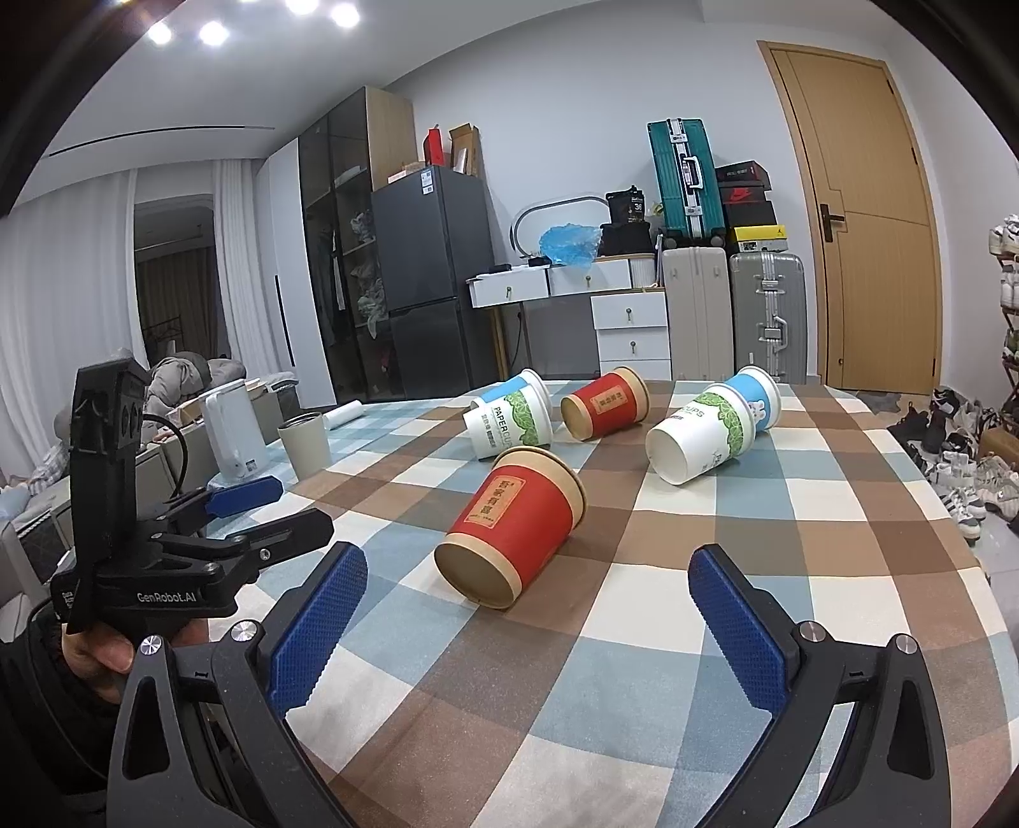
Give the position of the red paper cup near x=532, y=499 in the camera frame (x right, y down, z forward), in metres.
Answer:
(0.003, 0.034, 0.228)
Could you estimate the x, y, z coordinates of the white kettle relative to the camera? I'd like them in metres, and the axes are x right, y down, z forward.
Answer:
(-0.691, -0.039, 0.721)
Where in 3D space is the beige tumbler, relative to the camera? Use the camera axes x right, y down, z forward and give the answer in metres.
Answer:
(-0.385, -0.009, 0.592)
